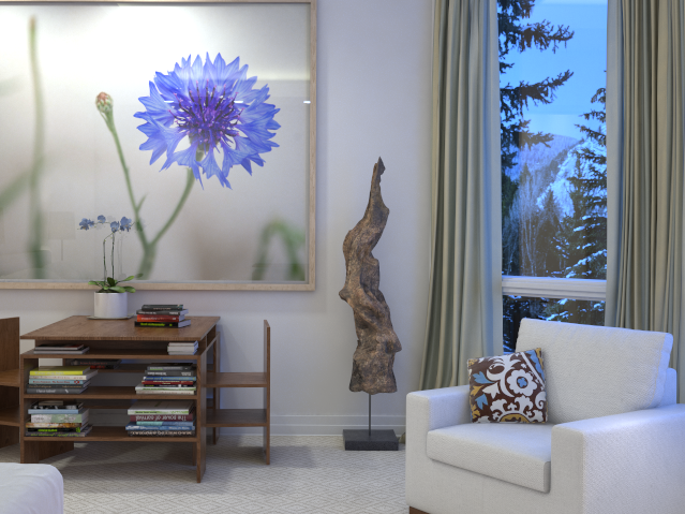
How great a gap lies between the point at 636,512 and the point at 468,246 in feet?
5.84

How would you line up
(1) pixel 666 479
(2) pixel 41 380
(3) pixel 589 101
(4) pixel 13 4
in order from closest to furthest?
(1) pixel 666 479 → (2) pixel 41 380 → (3) pixel 589 101 → (4) pixel 13 4

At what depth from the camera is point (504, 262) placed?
4599mm

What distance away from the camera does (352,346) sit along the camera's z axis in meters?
4.79

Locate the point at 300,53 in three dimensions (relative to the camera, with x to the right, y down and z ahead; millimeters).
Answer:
(-209, -1015, 4724)

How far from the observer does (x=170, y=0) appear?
4670 millimetres

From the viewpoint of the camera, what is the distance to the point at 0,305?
4715 mm

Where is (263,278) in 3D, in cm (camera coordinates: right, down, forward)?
(-40, 11, 475)

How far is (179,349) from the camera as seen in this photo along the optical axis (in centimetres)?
387

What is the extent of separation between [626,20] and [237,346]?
2357 mm

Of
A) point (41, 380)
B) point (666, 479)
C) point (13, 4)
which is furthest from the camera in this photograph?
point (13, 4)

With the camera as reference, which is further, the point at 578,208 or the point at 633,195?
the point at 578,208

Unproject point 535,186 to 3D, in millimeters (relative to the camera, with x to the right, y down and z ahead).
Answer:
(899, -330, 4481)

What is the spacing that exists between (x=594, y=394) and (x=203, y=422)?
1604mm

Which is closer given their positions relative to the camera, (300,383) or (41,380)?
(41,380)

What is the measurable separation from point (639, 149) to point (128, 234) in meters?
2.44

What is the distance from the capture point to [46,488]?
2037 mm

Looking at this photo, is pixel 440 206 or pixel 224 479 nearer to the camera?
pixel 224 479

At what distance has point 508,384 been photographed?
135 inches

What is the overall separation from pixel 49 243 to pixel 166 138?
0.79 m

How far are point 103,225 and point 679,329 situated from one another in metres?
2.72

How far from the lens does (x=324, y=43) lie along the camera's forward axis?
4736 mm

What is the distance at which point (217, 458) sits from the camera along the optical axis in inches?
169
